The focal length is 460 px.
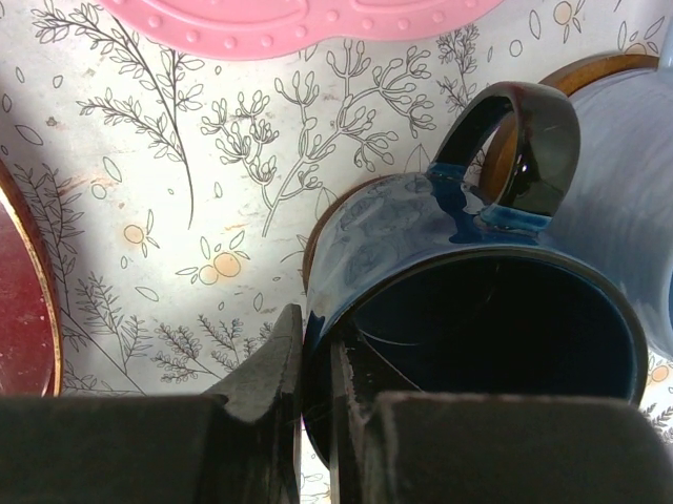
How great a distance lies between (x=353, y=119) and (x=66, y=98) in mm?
112

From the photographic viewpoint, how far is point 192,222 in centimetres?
19.6

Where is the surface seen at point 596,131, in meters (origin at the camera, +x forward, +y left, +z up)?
(0.165, -0.092, 0.043)

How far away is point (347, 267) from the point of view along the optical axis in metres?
0.123

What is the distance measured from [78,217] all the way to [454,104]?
167 mm

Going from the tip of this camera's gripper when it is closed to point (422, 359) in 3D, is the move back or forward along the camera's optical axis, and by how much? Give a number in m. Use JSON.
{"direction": "forward", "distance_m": 0.027}

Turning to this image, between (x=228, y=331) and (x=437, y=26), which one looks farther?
(x=228, y=331)

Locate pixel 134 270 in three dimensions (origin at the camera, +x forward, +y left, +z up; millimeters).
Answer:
(200, 91, -8)

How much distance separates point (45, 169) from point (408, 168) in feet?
0.495

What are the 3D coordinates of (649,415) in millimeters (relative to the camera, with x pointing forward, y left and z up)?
(301, -204, -107)

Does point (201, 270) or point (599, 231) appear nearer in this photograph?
point (599, 231)

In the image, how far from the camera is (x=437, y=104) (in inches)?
7.70

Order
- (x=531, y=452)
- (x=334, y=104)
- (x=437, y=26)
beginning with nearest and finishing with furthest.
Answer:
(x=531, y=452) < (x=437, y=26) < (x=334, y=104)

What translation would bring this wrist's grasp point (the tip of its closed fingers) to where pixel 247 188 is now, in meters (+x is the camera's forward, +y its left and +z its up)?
(0.046, 0.032, 0.047)

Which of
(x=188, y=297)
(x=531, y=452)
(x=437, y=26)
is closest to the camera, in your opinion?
(x=531, y=452)

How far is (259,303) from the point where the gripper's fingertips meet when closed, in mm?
76

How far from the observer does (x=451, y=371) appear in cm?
17.0

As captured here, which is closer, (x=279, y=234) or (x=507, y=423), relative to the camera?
(x=507, y=423)

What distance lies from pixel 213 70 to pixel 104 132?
1.96 inches

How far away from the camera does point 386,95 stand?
190 mm

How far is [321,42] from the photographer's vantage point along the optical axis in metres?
0.162

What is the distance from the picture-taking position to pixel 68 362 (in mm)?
212

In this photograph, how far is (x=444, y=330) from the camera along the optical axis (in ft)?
0.603

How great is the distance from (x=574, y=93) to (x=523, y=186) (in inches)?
4.51

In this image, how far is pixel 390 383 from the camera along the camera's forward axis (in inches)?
3.23

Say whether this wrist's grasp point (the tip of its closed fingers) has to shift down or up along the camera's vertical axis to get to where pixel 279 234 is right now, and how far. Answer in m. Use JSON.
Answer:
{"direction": "up", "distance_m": 0.028}
